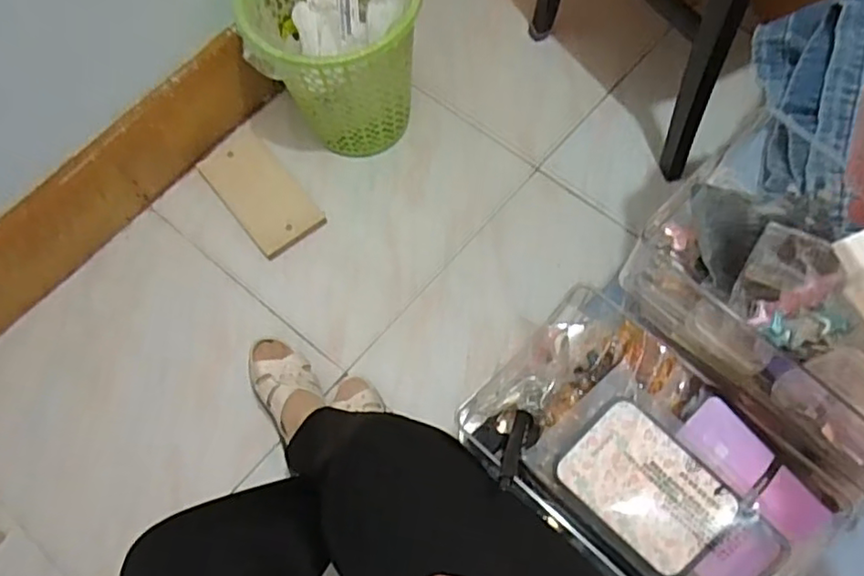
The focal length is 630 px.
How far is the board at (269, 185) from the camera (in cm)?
111.5
